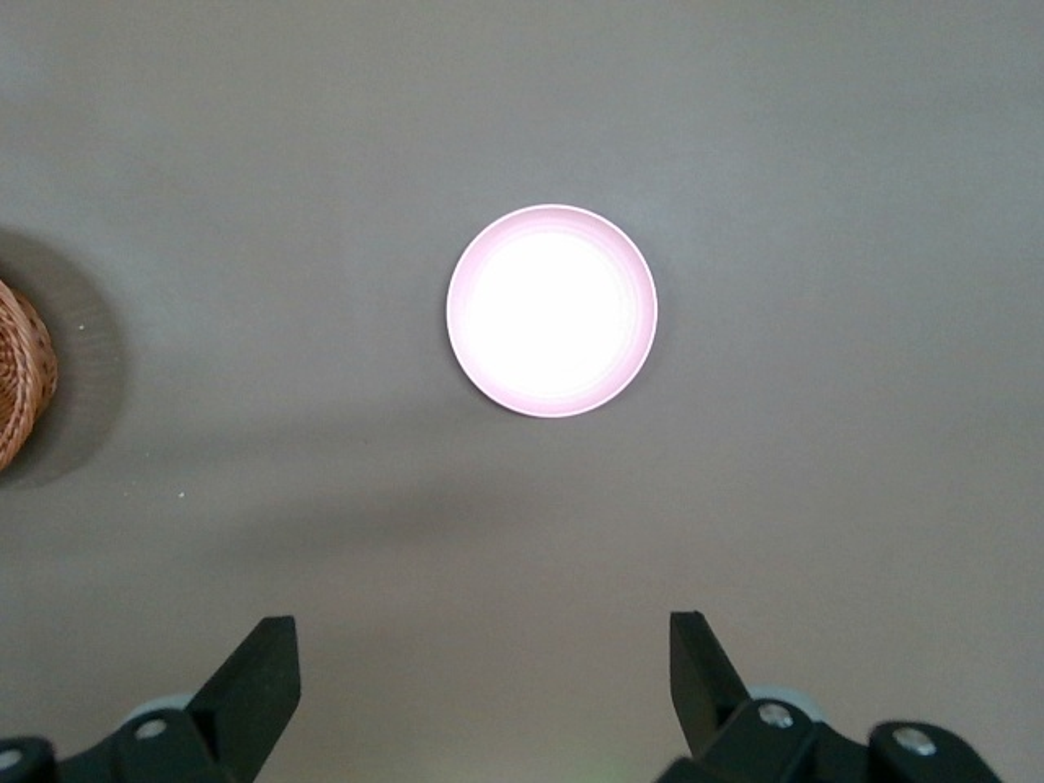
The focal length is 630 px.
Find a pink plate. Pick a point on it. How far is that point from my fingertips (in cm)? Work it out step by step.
Where the fingertips would meet: pixel (484, 623), depth ≈ 16.4 cm
Pink plate: pixel (552, 292), depth ≈ 59.7 cm
Ahead = object depth - fingertip depth = 59.7 - 16.4 = 43.3 cm
Right of the fingertips ≈ 3.5 cm
Down from the fingertips ≈ -15.5 cm
Straight-line distance = √(ahead² + right² + down²) = √(43.3² + 3.5² + (-15.5)²) = 46.1 cm
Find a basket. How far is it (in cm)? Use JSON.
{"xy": [26, 351], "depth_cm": 52.8}
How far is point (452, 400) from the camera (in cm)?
61.7
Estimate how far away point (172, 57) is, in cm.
56.4
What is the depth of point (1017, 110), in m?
0.601
